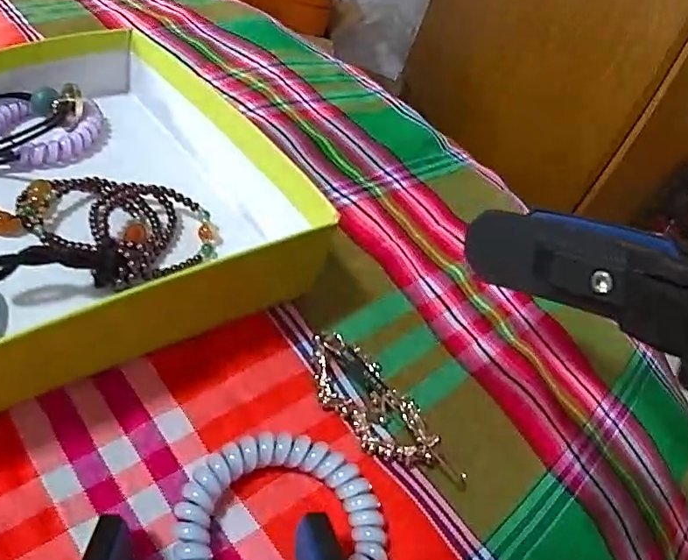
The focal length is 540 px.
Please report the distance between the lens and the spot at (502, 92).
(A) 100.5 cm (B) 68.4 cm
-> A
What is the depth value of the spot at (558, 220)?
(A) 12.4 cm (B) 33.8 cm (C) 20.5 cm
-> A
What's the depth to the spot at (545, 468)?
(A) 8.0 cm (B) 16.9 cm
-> B
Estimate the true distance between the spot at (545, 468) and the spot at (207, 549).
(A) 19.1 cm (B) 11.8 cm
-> B
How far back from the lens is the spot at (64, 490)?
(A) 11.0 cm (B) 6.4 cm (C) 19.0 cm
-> A
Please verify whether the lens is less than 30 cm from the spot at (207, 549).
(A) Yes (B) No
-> A
